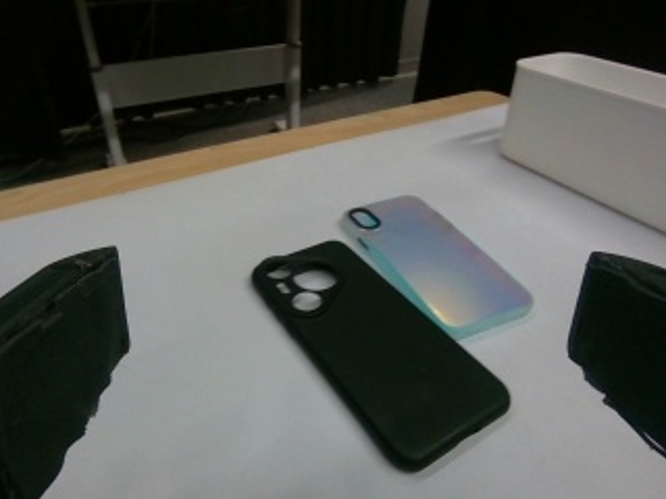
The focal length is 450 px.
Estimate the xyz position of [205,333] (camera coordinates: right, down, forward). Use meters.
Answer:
(-0.077, 0.051, 0.268)

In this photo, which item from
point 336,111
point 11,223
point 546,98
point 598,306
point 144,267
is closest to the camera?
point 598,306

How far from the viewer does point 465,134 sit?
1.773ft

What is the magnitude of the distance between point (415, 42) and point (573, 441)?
115.39 inches

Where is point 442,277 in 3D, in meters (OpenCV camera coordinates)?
(0.073, 0.019, 0.311)

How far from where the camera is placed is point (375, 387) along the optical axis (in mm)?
235

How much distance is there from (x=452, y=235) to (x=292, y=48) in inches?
64.74

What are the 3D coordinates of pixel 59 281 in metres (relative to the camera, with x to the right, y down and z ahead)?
(-0.043, 0.005, 0.069)

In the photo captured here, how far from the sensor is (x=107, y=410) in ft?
0.727

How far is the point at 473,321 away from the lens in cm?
28.3

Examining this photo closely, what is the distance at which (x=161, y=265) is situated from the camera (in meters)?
0.315

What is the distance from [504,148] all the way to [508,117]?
3.3 cm

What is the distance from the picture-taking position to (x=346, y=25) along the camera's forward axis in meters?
2.411

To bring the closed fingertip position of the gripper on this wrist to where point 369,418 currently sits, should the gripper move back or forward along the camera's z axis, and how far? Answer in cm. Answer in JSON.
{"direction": "forward", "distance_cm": 10.7}

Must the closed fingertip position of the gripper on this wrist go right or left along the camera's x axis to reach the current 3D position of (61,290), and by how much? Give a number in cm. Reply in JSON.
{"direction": "left", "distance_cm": 4.5}

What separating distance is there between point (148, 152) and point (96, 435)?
182.9 cm

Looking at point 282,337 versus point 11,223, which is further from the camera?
point 11,223

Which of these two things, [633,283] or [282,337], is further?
[282,337]

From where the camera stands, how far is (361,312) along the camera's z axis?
0.277 m

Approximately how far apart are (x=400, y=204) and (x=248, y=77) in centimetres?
162.1

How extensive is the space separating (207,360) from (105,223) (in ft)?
0.556

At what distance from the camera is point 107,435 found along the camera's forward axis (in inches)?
8.31

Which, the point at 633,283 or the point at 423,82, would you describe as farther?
the point at 423,82

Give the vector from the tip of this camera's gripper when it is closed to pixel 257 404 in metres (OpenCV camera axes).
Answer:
(-0.042, 0.073, 0.118)

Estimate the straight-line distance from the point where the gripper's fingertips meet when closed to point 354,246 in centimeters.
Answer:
23.6

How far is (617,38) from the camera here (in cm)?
106.8

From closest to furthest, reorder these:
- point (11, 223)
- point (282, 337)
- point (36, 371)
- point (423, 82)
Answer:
point (36, 371), point (282, 337), point (11, 223), point (423, 82)
